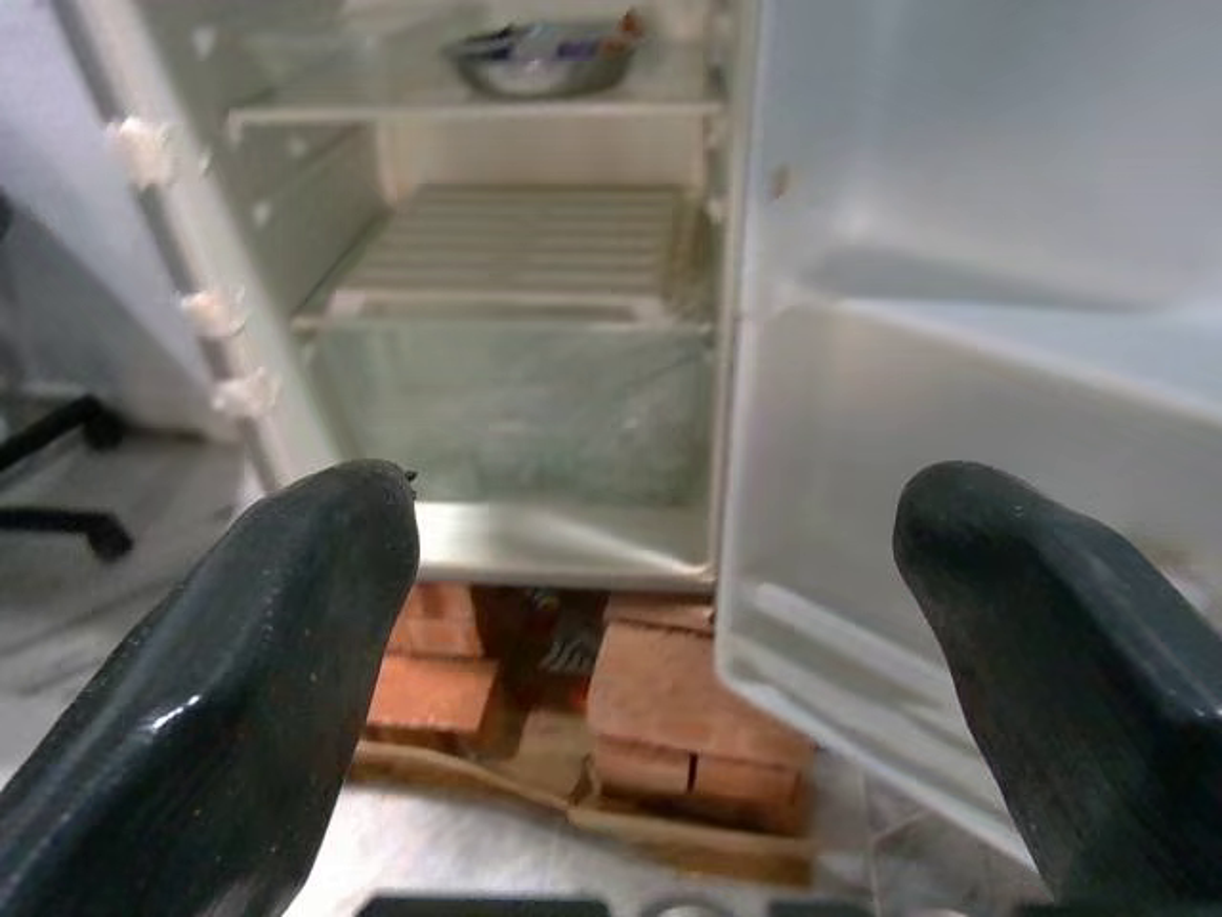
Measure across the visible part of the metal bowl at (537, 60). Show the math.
Physical span ≈ 13.3 cm
Edges: (457, 69), (637, 51)
Span in pixels = √((637 - 457)² + (69 - 51)²) = 181 px
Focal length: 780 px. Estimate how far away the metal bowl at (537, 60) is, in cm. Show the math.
Depth = focal length · physical span / span in pixels = 780 · 13.3 / 181 = 57.3 cm
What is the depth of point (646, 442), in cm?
75.9
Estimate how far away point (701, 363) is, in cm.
68.3
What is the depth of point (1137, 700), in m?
0.061
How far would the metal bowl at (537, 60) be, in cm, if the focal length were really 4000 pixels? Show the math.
Depth = focal length · physical span / span in pixels = 4000 · 13.3 / 181 = 293.9 cm
